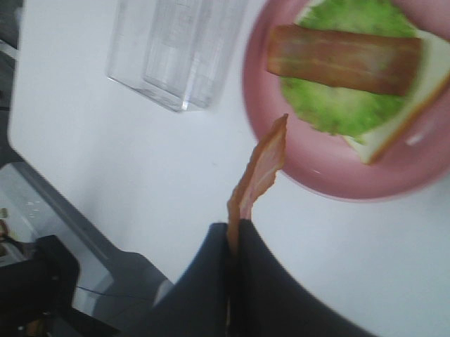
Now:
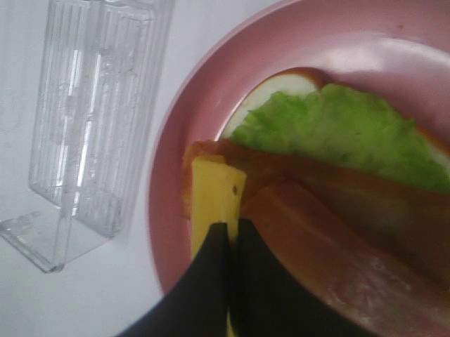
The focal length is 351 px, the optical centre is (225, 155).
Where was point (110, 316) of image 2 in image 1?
[198, 161]
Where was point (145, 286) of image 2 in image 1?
[226, 137]
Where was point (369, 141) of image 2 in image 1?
[377, 18]
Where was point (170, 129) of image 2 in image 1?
[260, 23]
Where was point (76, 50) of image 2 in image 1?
out of view
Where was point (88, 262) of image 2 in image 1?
[185, 128]
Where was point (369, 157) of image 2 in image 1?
[376, 26]
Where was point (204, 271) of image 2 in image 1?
on the gripper
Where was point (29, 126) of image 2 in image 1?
[150, 38]
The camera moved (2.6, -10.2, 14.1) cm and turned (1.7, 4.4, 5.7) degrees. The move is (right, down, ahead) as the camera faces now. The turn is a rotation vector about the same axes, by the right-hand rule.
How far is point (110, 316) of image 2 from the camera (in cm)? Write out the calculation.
Match in image 1: (198, 161)
Lens distortion: small
Corrected for the turn = (198, 161) rotated by (-1.7, -4.4, -5.7) degrees = (172, 176)
Disparity in y = 176 - 316 = -140 px
Pixels from centre = 176 - 155 = 21 px
Depth = (focal length × move down - pixels from centre × move ahead) / disparity = (351 × (-10.2) - 21 × 14.1) / (-140) = (-3580.2 - 296.1) / (-140) = -3876.3 / (-140) = 27.7 cm
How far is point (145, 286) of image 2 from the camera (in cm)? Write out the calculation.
Match in image 1: (226, 137)
Lens distortion: small
Corrected for the turn = (226, 137) rotated by (-1.7, -4.4, -5.7) degrees = (198, 149)
Disparity in y = 149 - 286 = -137 px
Pixels from centre = 149 - 155 = -6 px
Depth = (focal length × move down - pixels from centre × move ahead) / disparity = (351 × (-10.2) - (-6) × 14.1) / (-137) = (-3580.2 - (-84.6)) / (-137) = -3495.6 / (-137) = 25.5 cm
